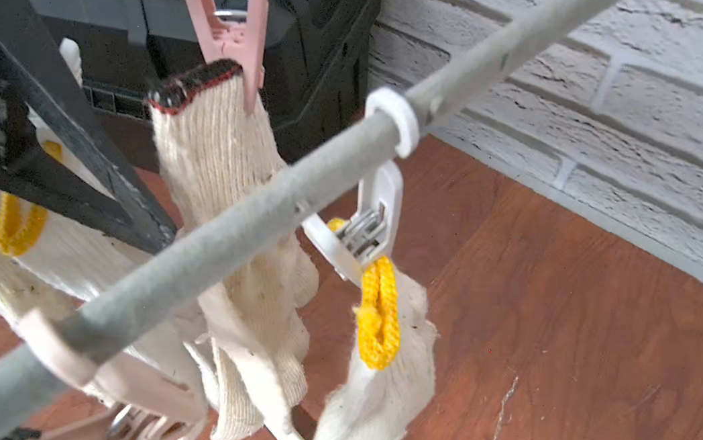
How far into the scene is the spot at (343, 71), counting from the camera, in cm? -> Around 41.9 centimeters
Estimate, in the real 3D scene, the distance from the spot at (701, 426) to the spot at (697, 105). Measure in cm. -> Around 20.3 centimeters
How far apart, point to point, are the spot at (642, 148) and the spot at (654, 48), in cm? -> Around 7.2 centimeters
From this vantage point, how far off is the spot at (360, 11), in cm? -> Around 42.0 centimeters
Along the viewing direction, how far away is the spot at (680, 293), in cm? -> Around 36.8 centimeters
Estimate depth: the spot at (654, 48). Measure in cm. -> Around 33.5 centimeters
Distance between the spot at (360, 11) and the spot at (680, 293) please
Measure in cm. -> Around 33.8 centimeters
Tell me which of the spot at (642, 148) and the spot at (701, 426) is more distant from the lens. -> The spot at (642, 148)
